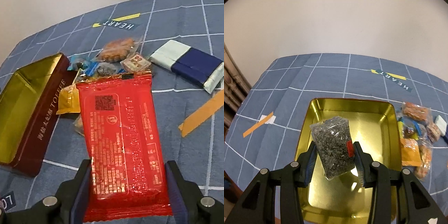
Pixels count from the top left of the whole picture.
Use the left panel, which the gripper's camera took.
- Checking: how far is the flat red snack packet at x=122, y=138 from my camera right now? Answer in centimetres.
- 12.5 centimeters.
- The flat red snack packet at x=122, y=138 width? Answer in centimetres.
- 4.8 centimeters.
